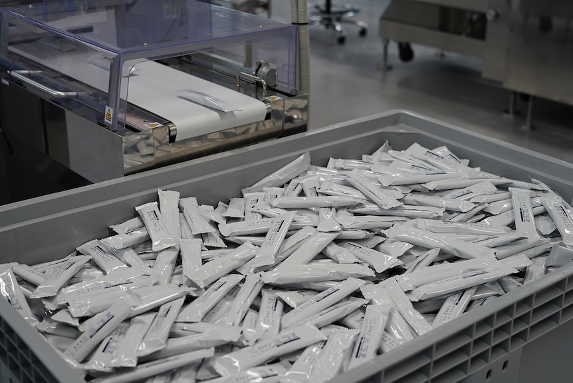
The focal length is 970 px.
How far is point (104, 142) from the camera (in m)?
2.581
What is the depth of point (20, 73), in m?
2.927
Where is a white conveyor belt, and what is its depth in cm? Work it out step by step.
Pixel: (153, 88)
Opposite edges: (11, 46), (260, 120)
Size in pixels = sqrt((260 - 11)**2 + (120 - 46)**2) = 260 px
True size ~ 75.0 cm
Depth = focal length * true size / size in pixels = 970 * 75.0 / 260 = 279.8 cm
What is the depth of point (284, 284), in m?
2.280
